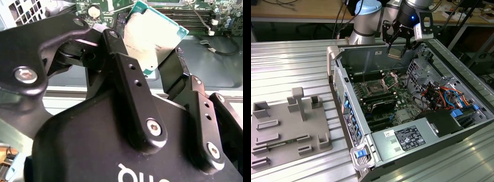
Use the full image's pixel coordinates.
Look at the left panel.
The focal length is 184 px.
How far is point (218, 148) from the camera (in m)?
0.078
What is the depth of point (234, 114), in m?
0.114
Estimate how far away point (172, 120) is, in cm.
8.8
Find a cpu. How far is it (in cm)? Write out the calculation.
Position in the image: (153, 38)
Edge pixels: (127, 17), (168, 54)
Size in pixels = sqrt((168 - 127)^2 + (54 - 17)^2) = 55 px
Real size: about 4.5 cm
Distance = focal length * real size / size in pixels = 184 * 4.5 / 55 = 15.1 cm
